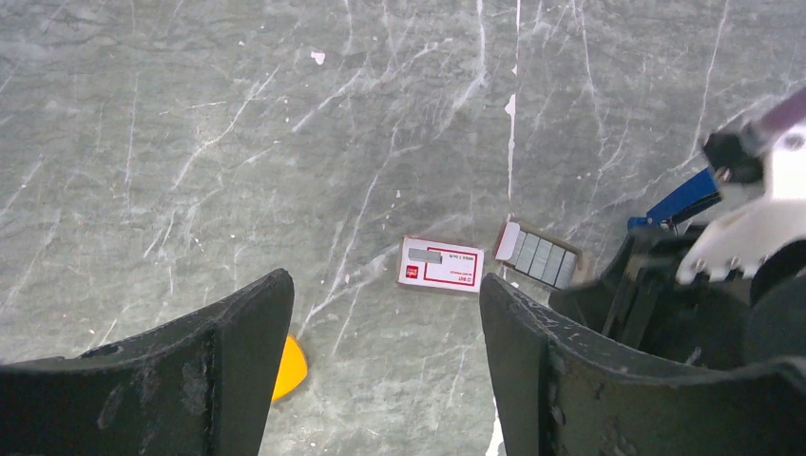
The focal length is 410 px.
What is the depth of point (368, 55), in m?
0.360
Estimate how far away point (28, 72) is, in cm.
30.9
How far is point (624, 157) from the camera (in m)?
0.397
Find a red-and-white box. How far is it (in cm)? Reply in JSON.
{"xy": [440, 265], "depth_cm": 33.5}
